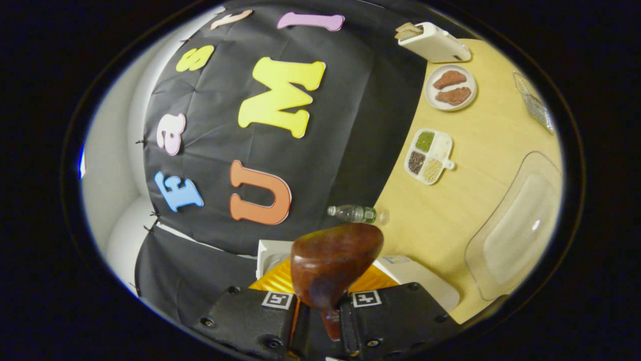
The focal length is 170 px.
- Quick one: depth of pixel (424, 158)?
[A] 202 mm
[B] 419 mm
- [B] 419 mm
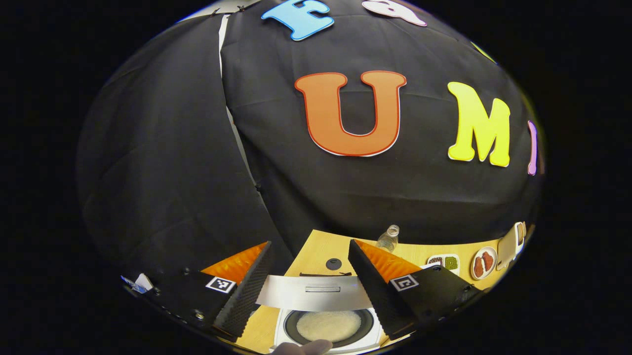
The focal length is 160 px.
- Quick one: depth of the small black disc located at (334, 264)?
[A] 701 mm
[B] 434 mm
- [B] 434 mm
